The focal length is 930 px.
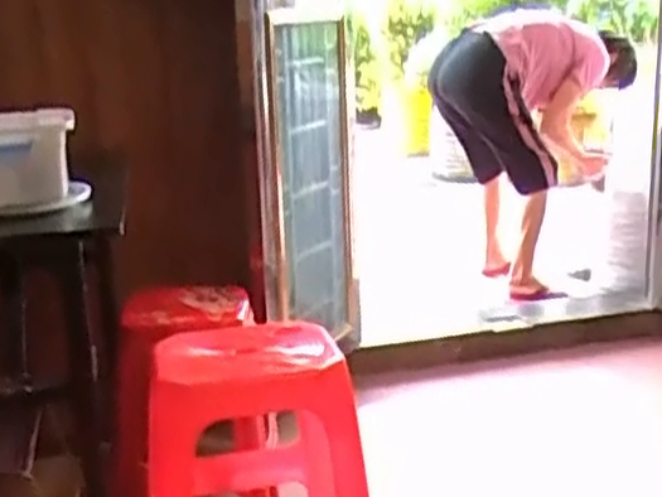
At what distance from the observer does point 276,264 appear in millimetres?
2416

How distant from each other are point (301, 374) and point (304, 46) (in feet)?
3.083

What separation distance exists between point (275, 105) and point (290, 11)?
0.392 meters

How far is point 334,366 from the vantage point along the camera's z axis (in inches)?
63.06

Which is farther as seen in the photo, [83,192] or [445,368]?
[445,368]

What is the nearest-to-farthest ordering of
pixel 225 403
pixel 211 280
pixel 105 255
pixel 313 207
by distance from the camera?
pixel 225 403
pixel 105 255
pixel 211 280
pixel 313 207

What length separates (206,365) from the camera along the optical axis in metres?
1.576

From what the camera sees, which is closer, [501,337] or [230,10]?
[230,10]

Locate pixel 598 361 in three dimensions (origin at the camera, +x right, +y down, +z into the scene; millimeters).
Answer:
(809, 341, 2797)

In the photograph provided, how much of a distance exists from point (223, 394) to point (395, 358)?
118.1 cm

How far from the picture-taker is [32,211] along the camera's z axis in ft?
4.633

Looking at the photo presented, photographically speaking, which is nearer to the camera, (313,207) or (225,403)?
(225,403)

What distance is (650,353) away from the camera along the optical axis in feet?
9.134

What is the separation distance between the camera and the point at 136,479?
6.123 ft

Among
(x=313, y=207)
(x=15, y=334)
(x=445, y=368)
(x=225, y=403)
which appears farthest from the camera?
(x=445, y=368)

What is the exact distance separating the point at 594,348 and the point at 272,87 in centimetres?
133.6

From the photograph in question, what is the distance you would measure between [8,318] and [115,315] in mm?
419

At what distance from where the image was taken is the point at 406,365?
8.804 ft

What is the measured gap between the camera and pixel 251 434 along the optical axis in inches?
79.15

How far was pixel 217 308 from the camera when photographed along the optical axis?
6.531 feet

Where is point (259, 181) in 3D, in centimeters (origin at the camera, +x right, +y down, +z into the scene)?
(-17.5, -16.4, 225.7)

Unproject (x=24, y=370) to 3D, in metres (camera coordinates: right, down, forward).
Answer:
(-0.458, 0.182, 1.389)

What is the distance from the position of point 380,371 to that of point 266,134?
82.1 centimetres
